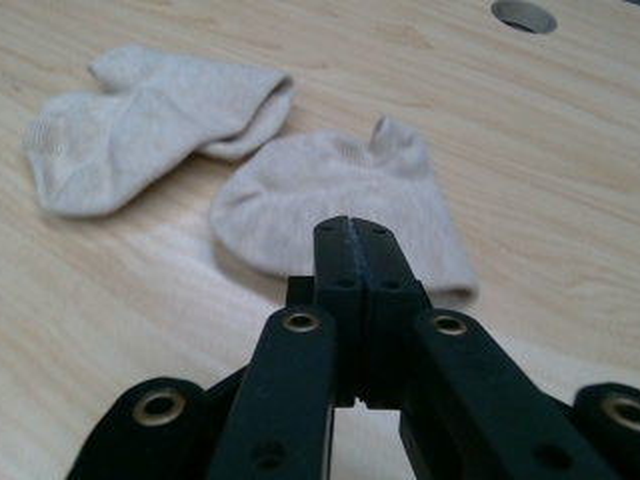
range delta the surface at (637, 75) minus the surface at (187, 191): 10 centimetres
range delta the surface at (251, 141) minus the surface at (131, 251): 3 centimetres
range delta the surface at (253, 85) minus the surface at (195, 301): 4 centimetres
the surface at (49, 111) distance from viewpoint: 20 centimetres
